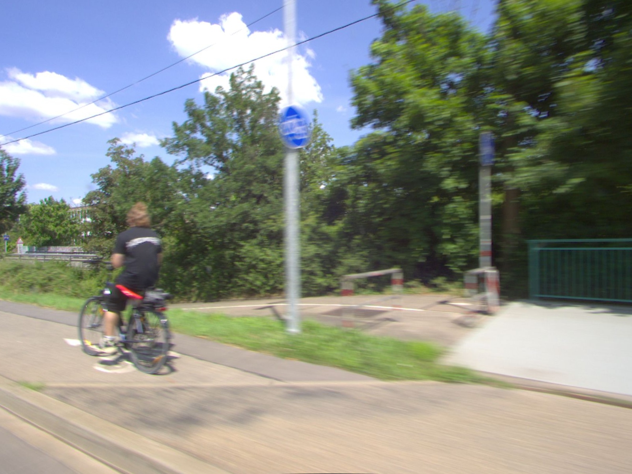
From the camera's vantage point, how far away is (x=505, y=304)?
809 centimetres

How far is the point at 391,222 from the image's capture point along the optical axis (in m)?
11.0

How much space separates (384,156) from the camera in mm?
11245

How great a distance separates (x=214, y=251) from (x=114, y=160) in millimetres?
18539

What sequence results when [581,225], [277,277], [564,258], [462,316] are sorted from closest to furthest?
[462,316], [581,225], [564,258], [277,277]

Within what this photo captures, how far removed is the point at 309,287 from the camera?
12447 millimetres

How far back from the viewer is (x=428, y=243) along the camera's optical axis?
12012 mm

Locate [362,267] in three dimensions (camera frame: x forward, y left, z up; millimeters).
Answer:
(11409, -1371, -864)

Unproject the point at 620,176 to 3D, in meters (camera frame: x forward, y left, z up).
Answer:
(7.55, -6.07, 1.16)

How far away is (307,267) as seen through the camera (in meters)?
12.6

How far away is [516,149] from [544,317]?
335cm

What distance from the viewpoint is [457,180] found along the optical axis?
981 centimetres

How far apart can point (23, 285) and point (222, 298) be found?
657 centimetres

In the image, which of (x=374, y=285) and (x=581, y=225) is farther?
(x=374, y=285)

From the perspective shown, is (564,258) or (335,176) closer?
(564,258)

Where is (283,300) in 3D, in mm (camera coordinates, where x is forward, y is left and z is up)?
(11553, 976, -1831)

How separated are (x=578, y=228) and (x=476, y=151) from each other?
2905mm

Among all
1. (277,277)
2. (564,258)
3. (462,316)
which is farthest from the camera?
(277,277)

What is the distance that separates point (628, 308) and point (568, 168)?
9.49ft

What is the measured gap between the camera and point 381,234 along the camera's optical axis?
36.7 ft

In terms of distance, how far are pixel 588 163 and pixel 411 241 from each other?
175 inches

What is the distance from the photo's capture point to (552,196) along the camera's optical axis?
845 centimetres

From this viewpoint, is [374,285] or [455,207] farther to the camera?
[374,285]
